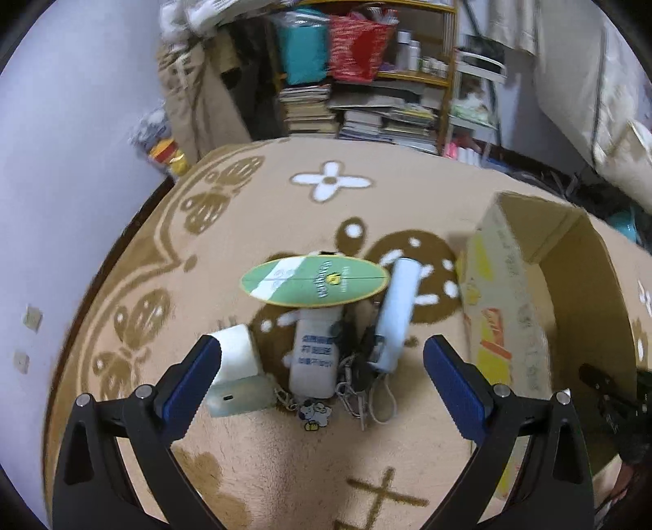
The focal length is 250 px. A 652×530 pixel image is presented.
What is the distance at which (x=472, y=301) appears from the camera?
0.681ft

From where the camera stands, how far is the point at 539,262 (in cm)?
23.7

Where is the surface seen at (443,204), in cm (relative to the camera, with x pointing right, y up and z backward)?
(16.4, 8.4, -30.8)

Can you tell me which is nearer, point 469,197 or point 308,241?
point 308,241

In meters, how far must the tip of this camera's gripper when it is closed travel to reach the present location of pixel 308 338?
0.09

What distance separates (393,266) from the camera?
0.26m

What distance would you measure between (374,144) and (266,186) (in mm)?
210

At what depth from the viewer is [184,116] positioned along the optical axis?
0.77 meters

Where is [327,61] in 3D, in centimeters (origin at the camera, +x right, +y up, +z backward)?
(2.0, 74.3, -68.9)

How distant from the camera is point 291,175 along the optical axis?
0.37 m

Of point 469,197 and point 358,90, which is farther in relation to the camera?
point 358,90

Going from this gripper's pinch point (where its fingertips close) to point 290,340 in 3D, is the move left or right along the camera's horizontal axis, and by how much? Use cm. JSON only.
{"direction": "left", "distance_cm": 3.0}

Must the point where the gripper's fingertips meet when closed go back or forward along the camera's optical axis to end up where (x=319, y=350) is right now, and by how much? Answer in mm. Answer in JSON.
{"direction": "forward", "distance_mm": 77}

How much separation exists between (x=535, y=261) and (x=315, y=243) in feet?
0.94

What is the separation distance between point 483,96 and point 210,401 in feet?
3.92

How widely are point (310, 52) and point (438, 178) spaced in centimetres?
72.7

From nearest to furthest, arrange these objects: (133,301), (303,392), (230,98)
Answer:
(303,392)
(133,301)
(230,98)

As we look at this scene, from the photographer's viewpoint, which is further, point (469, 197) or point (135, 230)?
point (135, 230)

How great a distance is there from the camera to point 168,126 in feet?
2.63

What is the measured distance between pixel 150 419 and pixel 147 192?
1268 mm

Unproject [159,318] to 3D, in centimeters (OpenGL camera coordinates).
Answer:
(-19.4, -6.2, -25.1)

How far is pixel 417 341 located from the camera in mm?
221

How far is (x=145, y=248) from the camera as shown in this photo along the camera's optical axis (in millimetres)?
333

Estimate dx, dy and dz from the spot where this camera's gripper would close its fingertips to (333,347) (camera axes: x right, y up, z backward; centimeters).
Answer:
(1.0, -3.5, -8.0)

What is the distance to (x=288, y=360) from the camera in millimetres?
220

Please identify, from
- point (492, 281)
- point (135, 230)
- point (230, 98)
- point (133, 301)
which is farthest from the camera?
point (135, 230)

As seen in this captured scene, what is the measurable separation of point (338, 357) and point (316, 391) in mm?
36
